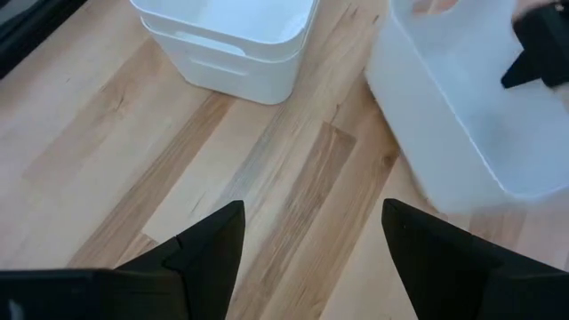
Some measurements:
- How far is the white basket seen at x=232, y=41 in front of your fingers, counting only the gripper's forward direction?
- Looks like 137 mm.
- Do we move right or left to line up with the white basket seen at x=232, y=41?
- From what I can see, left.
